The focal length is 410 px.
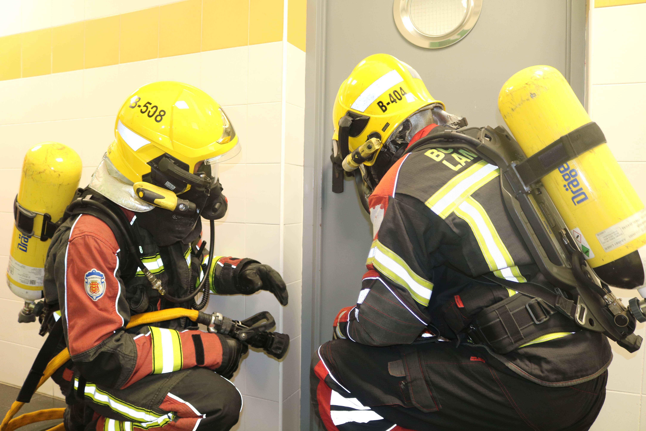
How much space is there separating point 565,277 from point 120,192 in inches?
57.9

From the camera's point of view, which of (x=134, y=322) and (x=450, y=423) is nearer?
(x=450, y=423)

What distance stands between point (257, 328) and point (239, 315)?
55 centimetres

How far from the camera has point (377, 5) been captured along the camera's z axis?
2199 millimetres

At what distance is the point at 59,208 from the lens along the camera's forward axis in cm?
170

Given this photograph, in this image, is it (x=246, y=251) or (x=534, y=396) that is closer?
(x=534, y=396)

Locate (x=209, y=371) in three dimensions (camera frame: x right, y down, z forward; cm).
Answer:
(-42, 58, 154)

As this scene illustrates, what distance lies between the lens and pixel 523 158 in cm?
127

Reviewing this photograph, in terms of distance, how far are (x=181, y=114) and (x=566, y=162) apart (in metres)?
1.25

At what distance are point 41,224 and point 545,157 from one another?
6.05 ft

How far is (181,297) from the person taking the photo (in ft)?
5.43

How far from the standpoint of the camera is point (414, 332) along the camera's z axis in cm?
125

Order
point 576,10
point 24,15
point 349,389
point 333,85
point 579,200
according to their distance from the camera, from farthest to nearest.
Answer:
point 24,15 → point 333,85 → point 576,10 → point 349,389 → point 579,200

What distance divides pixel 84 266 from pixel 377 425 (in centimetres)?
110

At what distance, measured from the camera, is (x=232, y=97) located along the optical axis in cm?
221

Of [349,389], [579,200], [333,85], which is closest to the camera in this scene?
[579,200]

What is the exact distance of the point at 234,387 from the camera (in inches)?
63.4

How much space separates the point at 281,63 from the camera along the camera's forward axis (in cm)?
207

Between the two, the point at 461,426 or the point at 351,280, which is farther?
the point at 351,280

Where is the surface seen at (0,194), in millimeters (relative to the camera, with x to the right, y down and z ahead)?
(-2254, -143, 2895)

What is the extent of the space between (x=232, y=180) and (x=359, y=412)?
1340 millimetres

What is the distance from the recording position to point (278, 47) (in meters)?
2.07

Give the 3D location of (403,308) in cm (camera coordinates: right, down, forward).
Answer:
(24, 27, 121)
